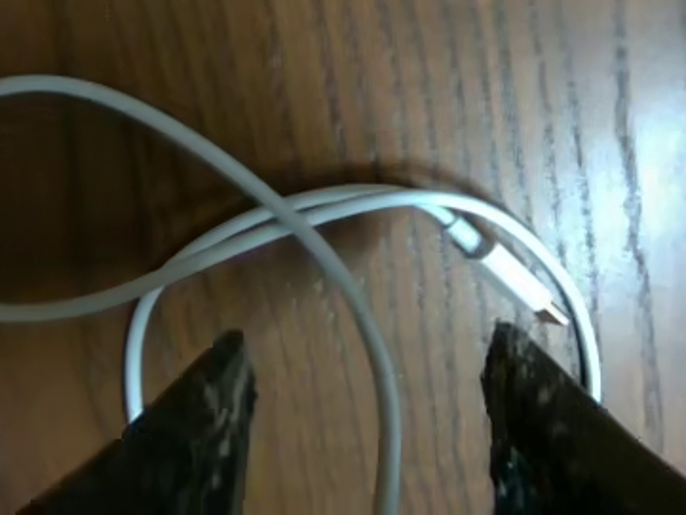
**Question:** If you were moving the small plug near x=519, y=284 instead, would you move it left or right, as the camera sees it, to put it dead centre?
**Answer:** left

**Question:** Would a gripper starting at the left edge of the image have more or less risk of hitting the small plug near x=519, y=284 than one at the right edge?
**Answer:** less

